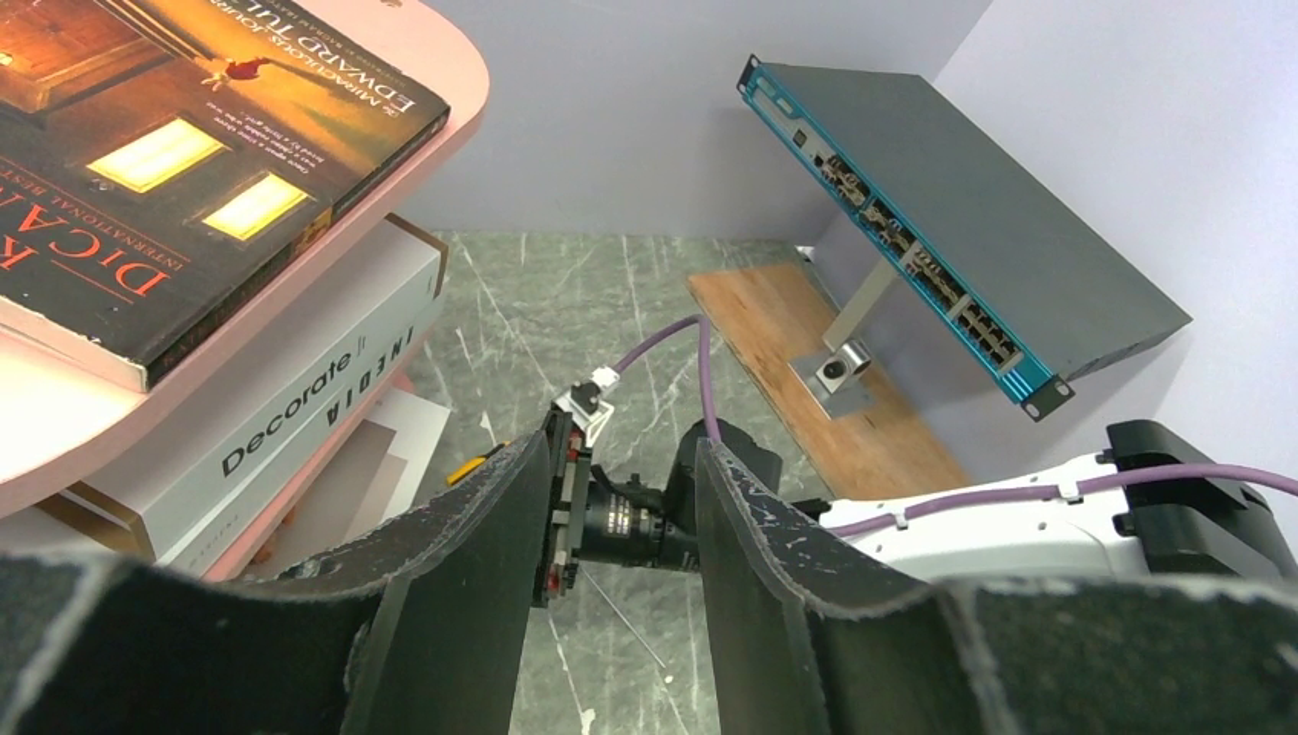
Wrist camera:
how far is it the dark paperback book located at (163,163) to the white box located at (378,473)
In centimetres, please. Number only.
28.9
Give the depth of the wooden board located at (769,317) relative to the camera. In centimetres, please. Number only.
93.4
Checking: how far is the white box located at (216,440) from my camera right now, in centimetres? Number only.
27.5
